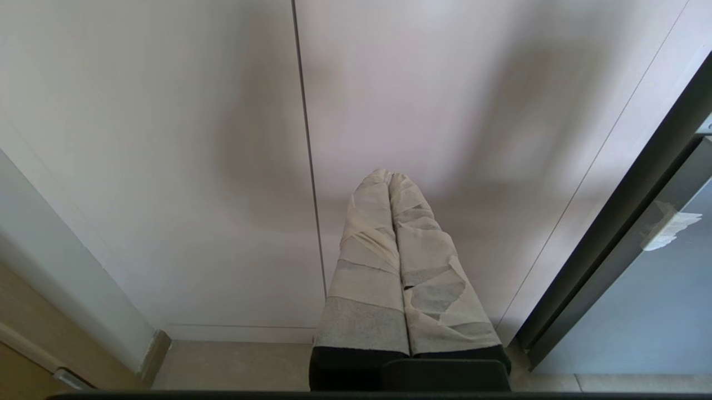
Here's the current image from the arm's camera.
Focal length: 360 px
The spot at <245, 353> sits 1008 mm from the camera.
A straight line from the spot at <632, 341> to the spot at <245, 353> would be 1007 mm long.
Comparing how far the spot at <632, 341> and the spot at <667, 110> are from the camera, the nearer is the spot at <667, 110>.
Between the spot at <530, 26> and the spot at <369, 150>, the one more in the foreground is the spot at <530, 26>.
